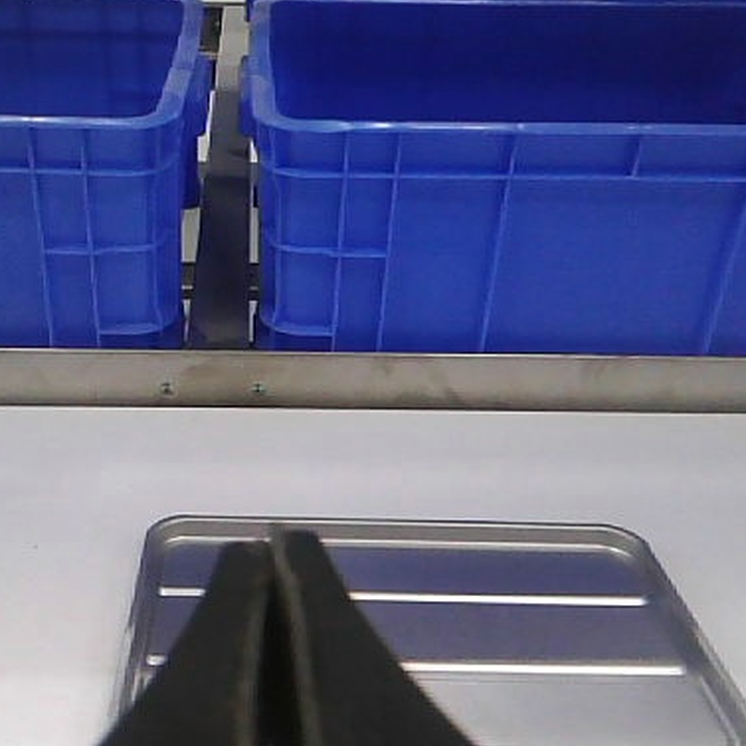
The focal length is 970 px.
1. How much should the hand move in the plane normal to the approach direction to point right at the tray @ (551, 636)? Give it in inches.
right 5 in, then down 7 in
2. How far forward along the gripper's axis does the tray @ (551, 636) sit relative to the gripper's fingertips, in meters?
0.25 m
